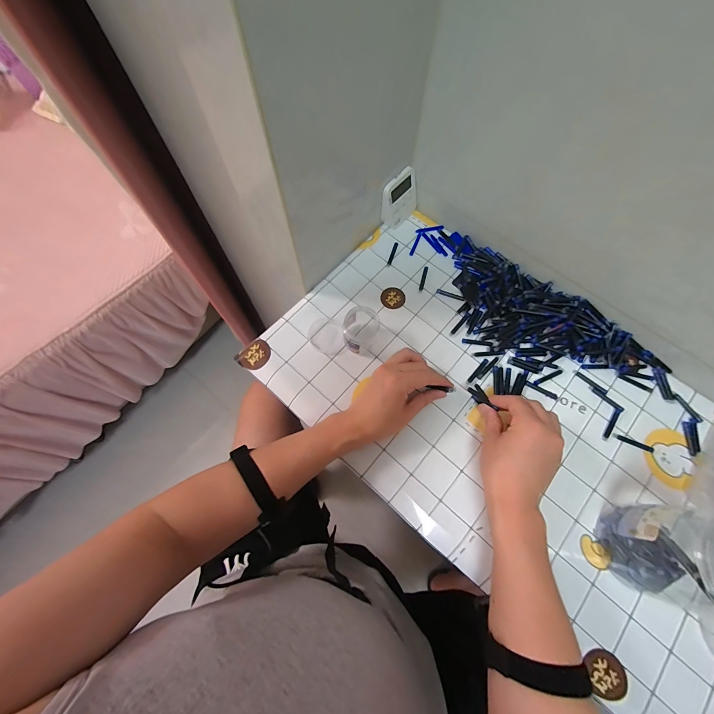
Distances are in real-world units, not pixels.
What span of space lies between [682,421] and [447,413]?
343mm

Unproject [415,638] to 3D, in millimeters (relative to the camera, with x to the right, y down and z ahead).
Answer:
(78, 375, 446)

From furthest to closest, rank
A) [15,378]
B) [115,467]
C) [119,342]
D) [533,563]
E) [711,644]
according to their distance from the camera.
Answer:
[115,467] → [119,342] → [15,378] → [711,644] → [533,563]

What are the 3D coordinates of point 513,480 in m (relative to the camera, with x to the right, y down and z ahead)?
(0.168, 0.133, 0.359)

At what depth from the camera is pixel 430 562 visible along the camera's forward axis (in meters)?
1.062

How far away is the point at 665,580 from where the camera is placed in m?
0.401

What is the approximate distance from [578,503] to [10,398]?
1.102 metres

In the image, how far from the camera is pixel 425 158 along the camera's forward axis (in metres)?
0.544

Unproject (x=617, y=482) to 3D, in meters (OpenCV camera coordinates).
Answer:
(0.350, 0.168, 0.450)

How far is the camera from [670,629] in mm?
395

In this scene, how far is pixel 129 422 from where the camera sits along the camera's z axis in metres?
1.221

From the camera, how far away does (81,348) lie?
2.624ft

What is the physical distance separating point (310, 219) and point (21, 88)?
4.778 ft

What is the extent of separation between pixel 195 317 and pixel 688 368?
1.121 meters

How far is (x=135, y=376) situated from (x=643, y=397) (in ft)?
3.913

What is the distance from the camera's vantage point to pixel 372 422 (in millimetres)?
416

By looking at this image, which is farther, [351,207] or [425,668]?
[351,207]

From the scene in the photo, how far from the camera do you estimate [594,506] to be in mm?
444

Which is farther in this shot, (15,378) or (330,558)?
(15,378)

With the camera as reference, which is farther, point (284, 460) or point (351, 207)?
point (351, 207)

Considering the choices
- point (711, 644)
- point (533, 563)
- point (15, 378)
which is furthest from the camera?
point (15, 378)

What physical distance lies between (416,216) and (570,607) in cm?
61.9

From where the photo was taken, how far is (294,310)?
0.533 metres
